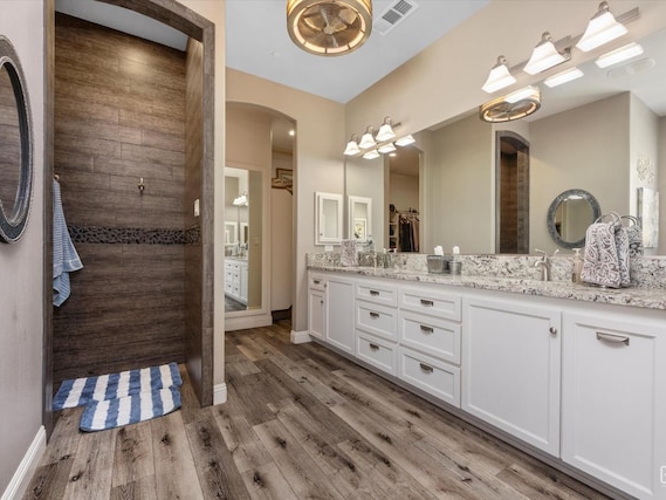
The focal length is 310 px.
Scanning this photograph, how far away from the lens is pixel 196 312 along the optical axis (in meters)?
2.30

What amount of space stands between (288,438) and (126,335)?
5.87 ft

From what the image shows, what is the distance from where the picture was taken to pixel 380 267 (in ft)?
10.5

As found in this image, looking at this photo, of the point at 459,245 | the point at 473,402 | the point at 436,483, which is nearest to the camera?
the point at 436,483

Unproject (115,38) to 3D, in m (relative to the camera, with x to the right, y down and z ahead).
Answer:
(-1.85, -1.80, 2.63)

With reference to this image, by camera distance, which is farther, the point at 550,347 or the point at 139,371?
the point at 139,371

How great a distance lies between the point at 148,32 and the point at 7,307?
256cm

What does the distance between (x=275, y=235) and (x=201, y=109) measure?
2710 mm

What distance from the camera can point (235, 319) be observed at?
13.4 ft

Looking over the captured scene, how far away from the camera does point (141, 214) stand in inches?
107

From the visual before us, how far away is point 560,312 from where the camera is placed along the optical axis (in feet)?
4.77

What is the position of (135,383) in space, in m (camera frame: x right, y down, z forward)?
(-1.53, 1.03, 2.39)

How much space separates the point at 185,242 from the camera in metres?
2.83

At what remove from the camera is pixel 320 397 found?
2220mm

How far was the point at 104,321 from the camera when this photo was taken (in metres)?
2.56

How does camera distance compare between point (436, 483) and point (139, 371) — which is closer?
point (436, 483)

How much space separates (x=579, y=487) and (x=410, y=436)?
76cm

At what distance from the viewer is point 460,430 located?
182 centimetres

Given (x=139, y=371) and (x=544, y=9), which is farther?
(x=139, y=371)

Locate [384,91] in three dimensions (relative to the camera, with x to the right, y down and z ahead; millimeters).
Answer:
(543, -1677, 3304)

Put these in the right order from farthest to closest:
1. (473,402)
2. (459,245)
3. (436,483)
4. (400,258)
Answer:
1. (400,258)
2. (459,245)
3. (473,402)
4. (436,483)

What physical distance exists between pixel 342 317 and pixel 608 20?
2665 millimetres

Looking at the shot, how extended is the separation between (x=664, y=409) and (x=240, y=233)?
401cm
